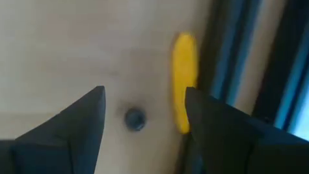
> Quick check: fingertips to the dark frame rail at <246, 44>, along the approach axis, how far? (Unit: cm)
4.7 centimeters along the approach axis.
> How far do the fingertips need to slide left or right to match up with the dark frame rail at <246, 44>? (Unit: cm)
7.1 centimeters right, more or less.
